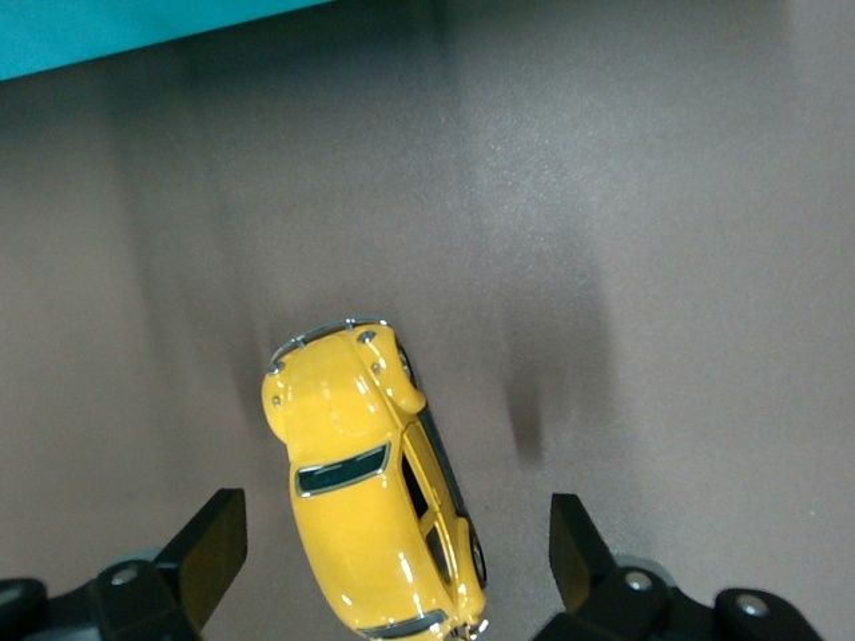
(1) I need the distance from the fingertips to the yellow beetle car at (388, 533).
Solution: 0.9 in
